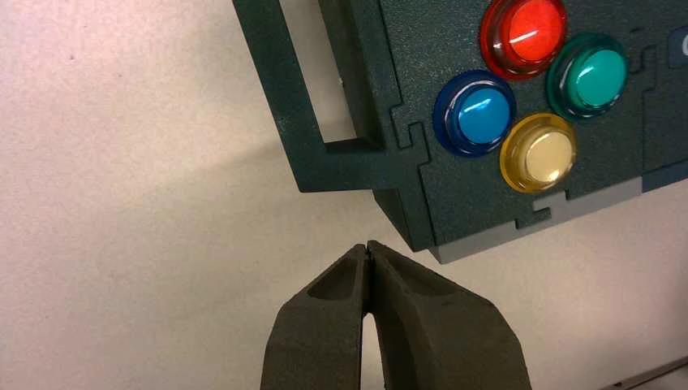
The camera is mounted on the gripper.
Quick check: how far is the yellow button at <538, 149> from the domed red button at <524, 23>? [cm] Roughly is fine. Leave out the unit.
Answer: 5
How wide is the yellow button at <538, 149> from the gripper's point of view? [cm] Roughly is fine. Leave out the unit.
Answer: 3
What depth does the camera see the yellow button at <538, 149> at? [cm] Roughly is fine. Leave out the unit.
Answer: 14
